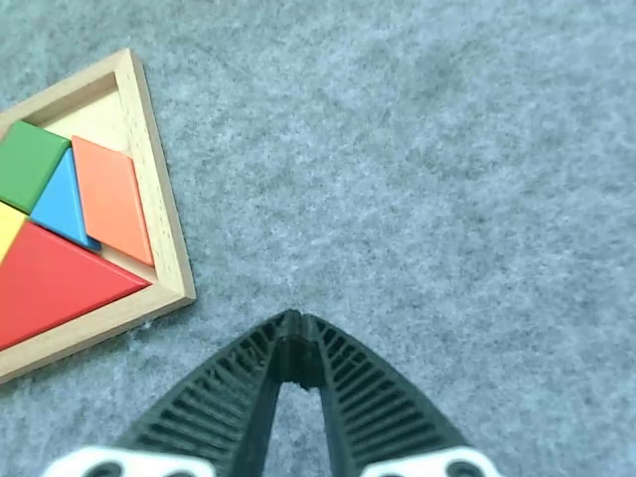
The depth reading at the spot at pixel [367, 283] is 15 centimeters.
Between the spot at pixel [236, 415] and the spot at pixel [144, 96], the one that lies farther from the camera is the spot at pixel [144, 96].
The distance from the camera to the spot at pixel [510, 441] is 13 centimeters.
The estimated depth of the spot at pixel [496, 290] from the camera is 14 centimeters.
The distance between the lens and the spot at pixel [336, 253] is 16 centimeters.
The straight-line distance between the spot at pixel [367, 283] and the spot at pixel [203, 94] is 11 centimeters.
